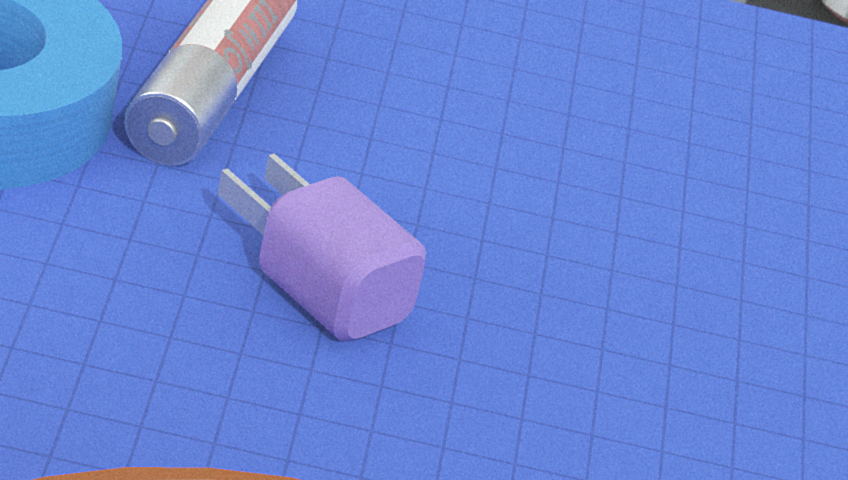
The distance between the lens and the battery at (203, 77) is 61.9 cm.
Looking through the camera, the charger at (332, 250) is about 57.2 cm away.
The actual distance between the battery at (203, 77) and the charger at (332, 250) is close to 6.6 cm.
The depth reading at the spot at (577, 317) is 60.4 cm.
